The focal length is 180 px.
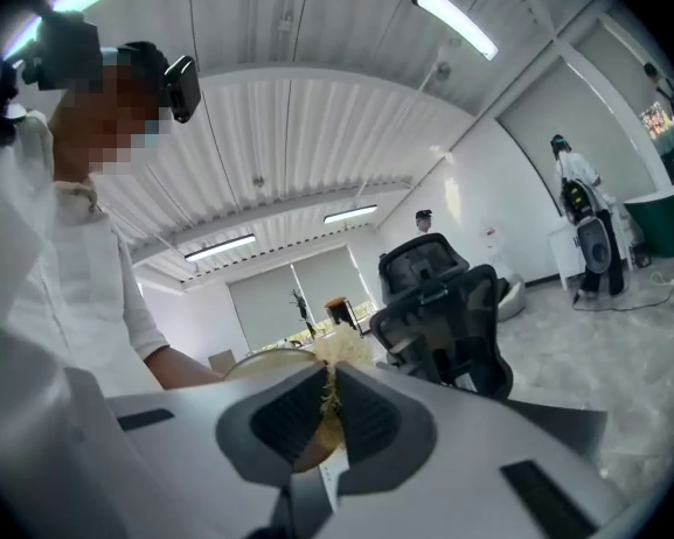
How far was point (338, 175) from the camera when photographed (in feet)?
8.75

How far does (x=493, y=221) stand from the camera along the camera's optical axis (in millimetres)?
2241

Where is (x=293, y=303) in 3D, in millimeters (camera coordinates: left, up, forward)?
(1039, -828, 4102)

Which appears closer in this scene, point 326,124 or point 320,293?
point 326,124

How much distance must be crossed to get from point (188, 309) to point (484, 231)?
621.7 cm

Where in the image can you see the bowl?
(258,359)

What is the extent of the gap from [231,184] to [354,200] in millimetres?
2089

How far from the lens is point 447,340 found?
0.58 meters

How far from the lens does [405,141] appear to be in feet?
7.76

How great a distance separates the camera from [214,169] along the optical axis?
5.212 feet

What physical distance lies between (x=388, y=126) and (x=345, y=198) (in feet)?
4.49

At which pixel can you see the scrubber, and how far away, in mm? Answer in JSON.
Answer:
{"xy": [335, 350], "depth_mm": 119}

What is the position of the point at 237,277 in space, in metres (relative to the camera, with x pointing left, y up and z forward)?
(2.412, -0.173, 3.932)

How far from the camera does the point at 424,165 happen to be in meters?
3.07

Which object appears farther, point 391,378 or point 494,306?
point 494,306

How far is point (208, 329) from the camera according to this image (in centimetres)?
338.3

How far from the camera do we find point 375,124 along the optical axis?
1887 millimetres

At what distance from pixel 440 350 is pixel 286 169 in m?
2.49

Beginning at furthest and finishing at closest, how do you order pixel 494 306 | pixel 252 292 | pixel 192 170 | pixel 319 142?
1. pixel 252 292
2. pixel 319 142
3. pixel 192 170
4. pixel 494 306
